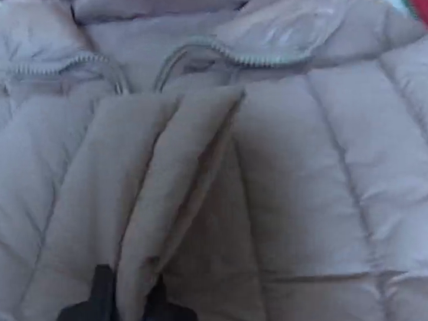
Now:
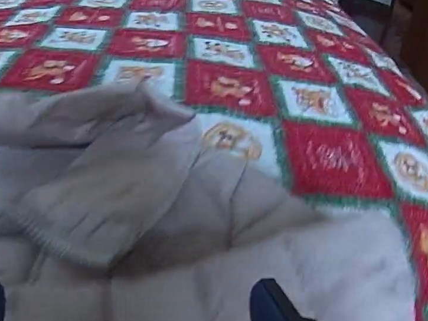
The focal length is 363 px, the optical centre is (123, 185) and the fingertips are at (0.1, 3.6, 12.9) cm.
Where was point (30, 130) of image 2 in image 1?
out of view
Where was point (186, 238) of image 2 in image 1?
[354, 57]
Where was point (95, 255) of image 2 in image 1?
[291, 57]
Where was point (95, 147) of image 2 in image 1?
[257, 0]
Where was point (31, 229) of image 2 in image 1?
[224, 51]
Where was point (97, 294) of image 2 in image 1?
[303, 82]
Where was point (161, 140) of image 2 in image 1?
out of view
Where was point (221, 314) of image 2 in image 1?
[411, 83]
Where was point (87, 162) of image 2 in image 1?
[255, 7]
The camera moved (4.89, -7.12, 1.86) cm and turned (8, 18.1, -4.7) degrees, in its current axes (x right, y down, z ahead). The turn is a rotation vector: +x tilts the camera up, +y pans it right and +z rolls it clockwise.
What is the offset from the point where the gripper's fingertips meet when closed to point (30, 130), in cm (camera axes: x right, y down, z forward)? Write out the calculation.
Same point in image 1: out of view, so can't triangulate
Estimated depth ≈ 22.3 cm
Right of the camera ≈ -5.9 cm
Down from the camera ≈ -3.5 cm
From the fingertips = (right, down, depth) − fingertips = (-5.9, -3.5, 22.3) − (0.1, 3.6, 12.9) = (-6.0, -7.1, 9.4) cm
Between the fingers? no
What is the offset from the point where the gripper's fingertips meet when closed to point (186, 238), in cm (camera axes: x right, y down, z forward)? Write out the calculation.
Same point in image 1: (354, 57)
Lens distortion: too large to triangulate
Estimated depth ≈ 20.3 cm
Right of the camera = (x − centre x) × depth / focal length = (186 − 123) × 20.3 / 363 = 3.5 cm
Down from the camera = (y − centre y) × depth / focal length = (238 − 185) × 20.3 / 363 = 3.0 cm
From the fingertips = (right, down, depth) − fingertips = (3.5, 3.0, 20.3) − (0.1, 3.6, 12.9) = (3.4, -0.6, 7.4) cm
Between the fingers? no
